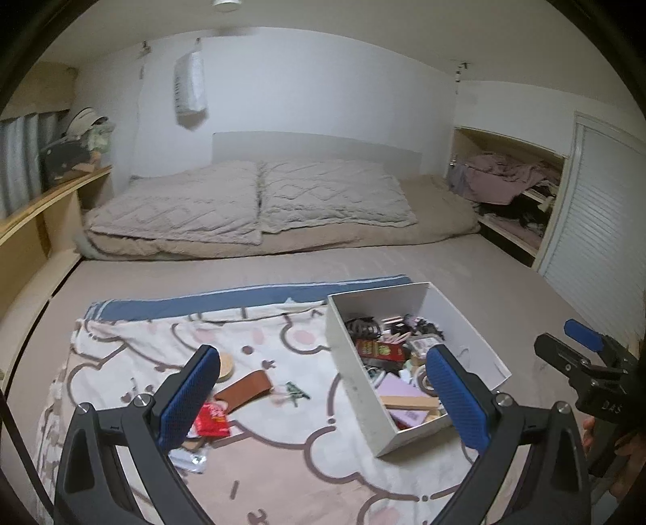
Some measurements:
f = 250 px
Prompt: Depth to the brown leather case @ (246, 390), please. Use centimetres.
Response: 37 cm.

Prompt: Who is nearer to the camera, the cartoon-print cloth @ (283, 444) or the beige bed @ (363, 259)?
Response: The cartoon-print cloth is closest.

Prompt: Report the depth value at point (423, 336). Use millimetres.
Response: About 457 mm.

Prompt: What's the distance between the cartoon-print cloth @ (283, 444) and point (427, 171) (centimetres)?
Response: About 146 cm.

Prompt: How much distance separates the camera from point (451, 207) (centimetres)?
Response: Approximately 114 cm.

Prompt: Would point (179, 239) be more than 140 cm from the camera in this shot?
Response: no

